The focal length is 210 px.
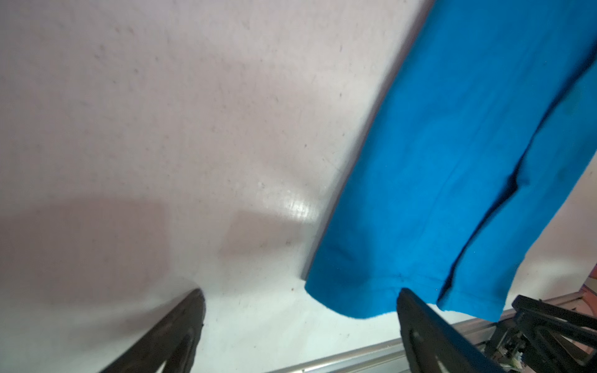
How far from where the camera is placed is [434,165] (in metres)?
0.114

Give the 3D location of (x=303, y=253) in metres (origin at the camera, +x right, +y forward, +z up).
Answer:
(0.002, 0.111, -0.035)

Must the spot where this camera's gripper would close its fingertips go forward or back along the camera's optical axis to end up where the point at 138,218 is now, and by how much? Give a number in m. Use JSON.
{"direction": "back", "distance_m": 0.018}

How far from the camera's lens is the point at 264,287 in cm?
10.8

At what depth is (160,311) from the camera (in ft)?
0.296

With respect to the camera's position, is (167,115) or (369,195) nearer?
(167,115)

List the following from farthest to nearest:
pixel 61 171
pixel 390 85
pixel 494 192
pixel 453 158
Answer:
pixel 494 192 > pixel 453 158 > pixel 390 85 > pixel 61 171

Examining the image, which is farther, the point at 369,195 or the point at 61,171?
the point at 369,195

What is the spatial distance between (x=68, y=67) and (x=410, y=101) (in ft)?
0.404

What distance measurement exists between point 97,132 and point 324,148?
8.0 cm

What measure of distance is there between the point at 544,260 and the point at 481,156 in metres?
0.281

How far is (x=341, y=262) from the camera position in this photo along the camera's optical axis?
11.7cm

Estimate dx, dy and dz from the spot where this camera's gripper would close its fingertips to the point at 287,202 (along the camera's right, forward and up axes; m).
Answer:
(-0.005, 0.004, 0.043)

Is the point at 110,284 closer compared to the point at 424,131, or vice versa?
the point at 110,284

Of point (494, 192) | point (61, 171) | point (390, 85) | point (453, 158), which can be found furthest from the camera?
point (494, 192)

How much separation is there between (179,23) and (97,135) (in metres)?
0.041

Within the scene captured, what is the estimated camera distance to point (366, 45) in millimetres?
87

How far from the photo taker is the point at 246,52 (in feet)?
0.238

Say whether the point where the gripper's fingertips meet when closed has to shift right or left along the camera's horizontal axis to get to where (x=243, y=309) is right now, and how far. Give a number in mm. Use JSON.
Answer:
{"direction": "left", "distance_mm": 28}

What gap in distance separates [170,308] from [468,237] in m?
0.197

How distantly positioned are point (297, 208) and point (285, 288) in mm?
45

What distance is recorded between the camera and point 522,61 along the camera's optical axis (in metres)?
0.115

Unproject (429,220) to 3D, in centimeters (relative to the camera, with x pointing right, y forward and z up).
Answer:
(8.1, 13.1, -2.2)

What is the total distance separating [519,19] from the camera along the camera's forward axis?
104 mm

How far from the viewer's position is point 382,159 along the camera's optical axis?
0.104m

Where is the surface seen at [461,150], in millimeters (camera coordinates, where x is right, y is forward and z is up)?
(93, 119, 18)

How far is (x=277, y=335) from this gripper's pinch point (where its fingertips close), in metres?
0.047
